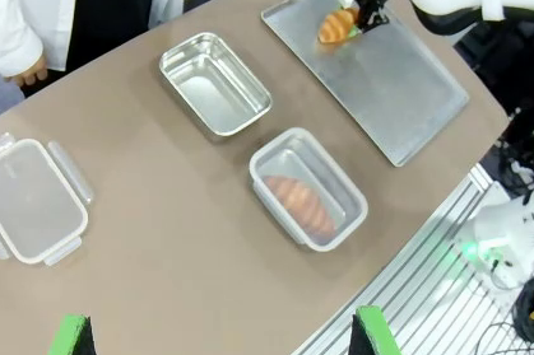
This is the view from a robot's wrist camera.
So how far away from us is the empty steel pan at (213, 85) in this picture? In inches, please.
31.8
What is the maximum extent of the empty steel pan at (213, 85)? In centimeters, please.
18.8
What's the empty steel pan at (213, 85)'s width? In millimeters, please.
125
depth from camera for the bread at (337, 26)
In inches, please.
34.1
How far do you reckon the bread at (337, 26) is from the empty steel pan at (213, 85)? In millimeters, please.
292
